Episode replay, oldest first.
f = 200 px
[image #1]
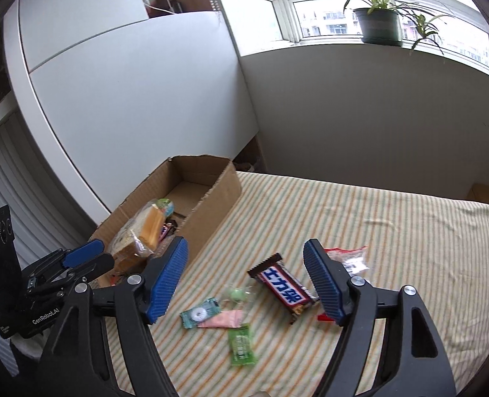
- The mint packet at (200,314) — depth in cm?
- approximately 18.9 centimetres
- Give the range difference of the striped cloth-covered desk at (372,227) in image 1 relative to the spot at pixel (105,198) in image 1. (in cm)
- approximately -12.3 centimetres
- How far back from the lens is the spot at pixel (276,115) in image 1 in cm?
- approximately 68.6 centimetres
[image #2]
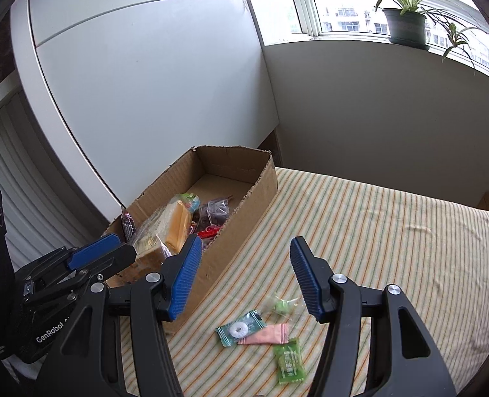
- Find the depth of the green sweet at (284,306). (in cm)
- approximately 17.1 centimetres
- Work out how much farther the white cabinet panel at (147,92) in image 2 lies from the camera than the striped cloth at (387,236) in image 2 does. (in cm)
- approximately 11.1 centimetres
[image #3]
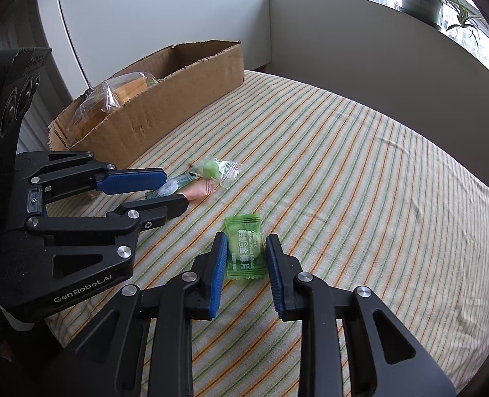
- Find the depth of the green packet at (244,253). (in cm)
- approximately 11.8 centimetres
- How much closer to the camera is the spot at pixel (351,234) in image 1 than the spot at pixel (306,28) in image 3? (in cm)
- 22.5 centimetres
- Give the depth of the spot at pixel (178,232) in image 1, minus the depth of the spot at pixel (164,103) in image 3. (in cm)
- 5.1 centimetres
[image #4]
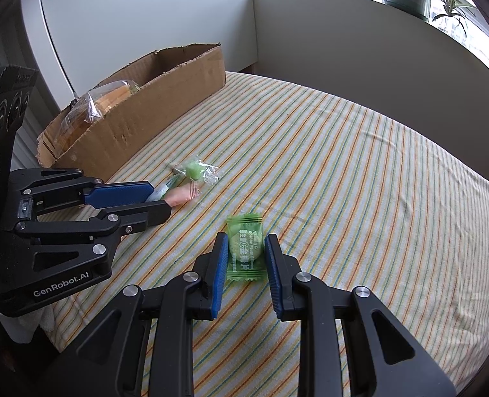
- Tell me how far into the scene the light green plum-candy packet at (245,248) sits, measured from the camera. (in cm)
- approximately 12.0 centimetres
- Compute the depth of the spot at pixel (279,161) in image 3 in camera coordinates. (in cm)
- approximately 16.3 centimetres
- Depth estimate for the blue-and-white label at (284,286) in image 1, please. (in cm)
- approximately 18.1 centimetres
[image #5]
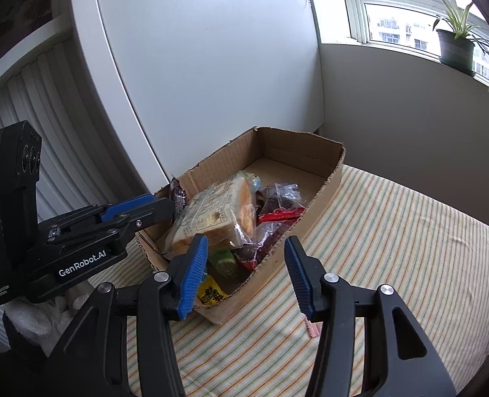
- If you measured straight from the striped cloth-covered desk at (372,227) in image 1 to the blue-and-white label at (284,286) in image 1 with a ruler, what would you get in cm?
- approximately 13.3 centimetres
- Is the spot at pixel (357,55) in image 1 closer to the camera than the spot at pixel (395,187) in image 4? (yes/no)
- no
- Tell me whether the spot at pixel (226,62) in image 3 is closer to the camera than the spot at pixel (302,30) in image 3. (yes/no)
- yes
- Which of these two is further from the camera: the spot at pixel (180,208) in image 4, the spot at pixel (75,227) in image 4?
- the spot at pixel (180,208) in image 4
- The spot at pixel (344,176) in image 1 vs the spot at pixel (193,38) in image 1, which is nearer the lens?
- the spot at pixel (193,38) in image 1
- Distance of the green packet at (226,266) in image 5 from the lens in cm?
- approximately 18.3 centimetres
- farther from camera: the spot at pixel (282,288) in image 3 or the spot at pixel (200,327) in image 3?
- the spot at pixel (200,327) in image 3
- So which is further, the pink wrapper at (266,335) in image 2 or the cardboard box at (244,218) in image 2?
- the cardboard box
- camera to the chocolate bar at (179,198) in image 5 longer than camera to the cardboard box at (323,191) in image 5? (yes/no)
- yes
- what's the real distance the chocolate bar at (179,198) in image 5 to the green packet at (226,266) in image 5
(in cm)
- approximately 10.0 centimetres
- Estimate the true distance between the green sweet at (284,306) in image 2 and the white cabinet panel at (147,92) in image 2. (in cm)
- approximately 39.7 centimetres
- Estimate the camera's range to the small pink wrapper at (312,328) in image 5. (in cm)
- approximately 14.5 centimetres
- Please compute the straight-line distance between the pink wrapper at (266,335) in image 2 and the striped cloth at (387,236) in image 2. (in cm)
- approximately 17.5 centimetres
